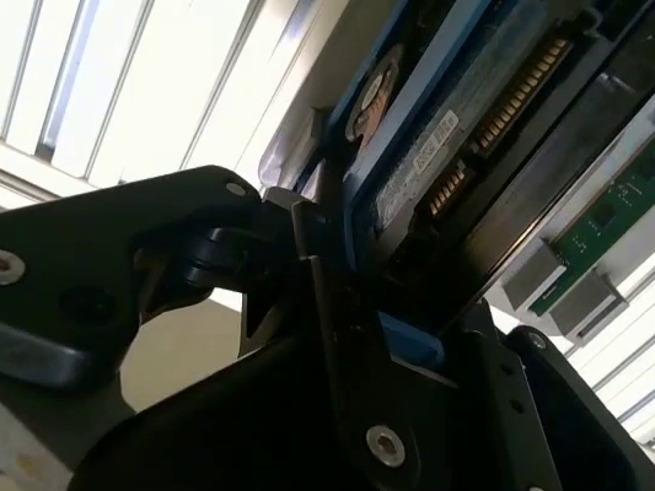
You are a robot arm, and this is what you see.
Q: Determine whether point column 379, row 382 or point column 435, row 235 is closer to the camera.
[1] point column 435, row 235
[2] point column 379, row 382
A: [2] point column 379, row 382
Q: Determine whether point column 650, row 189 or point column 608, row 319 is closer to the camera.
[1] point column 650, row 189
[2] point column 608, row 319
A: [1] point column 650, row 189
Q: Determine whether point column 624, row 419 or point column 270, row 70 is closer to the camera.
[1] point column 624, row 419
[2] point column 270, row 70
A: [2] point column 270, row 70
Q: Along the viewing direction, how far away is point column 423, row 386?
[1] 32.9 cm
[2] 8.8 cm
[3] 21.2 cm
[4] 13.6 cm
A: [2] 8.8 cm
